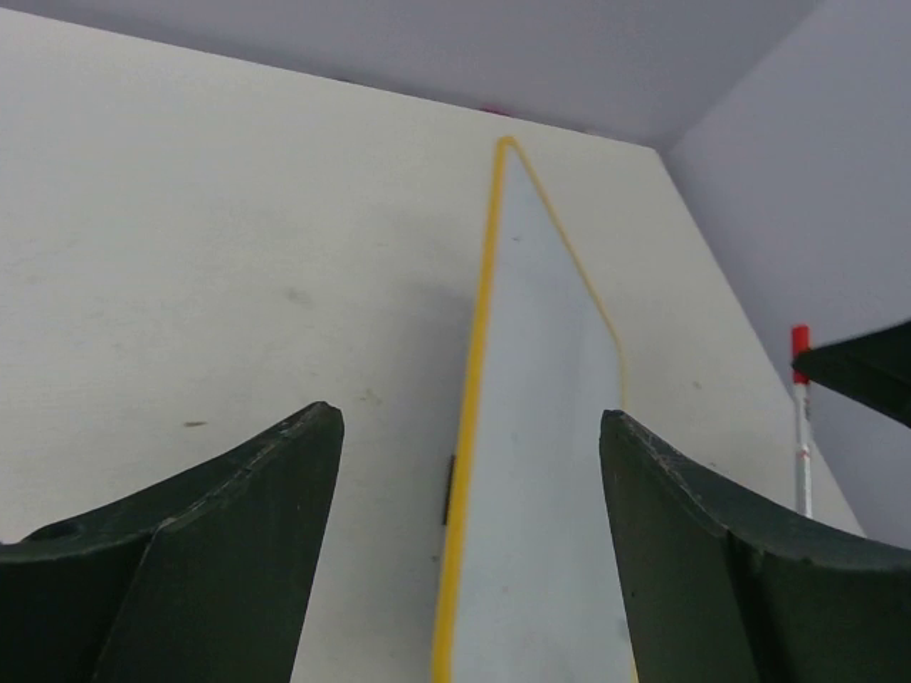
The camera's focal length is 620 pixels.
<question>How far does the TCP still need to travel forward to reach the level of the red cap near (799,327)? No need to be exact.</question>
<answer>8 in</answer>
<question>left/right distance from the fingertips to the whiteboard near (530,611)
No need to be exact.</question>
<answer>Right by 1 in</answer>
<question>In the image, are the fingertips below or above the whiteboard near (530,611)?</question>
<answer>Above</answer>
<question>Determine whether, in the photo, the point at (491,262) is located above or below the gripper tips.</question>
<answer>Above</answer>
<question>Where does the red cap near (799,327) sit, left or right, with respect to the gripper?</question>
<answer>Right</answer>
